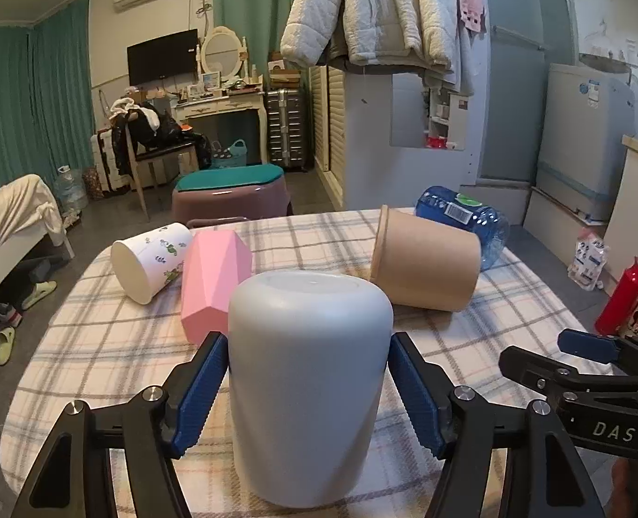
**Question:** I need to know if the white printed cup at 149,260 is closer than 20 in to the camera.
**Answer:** Yes.

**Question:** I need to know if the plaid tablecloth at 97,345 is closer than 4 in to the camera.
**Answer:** No.

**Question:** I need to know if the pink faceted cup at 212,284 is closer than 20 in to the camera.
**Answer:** Yes.

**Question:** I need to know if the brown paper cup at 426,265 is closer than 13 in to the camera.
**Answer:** Yes.

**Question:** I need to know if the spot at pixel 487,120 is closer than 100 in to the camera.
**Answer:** Yes.

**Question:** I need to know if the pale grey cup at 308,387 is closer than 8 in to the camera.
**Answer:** Yes.

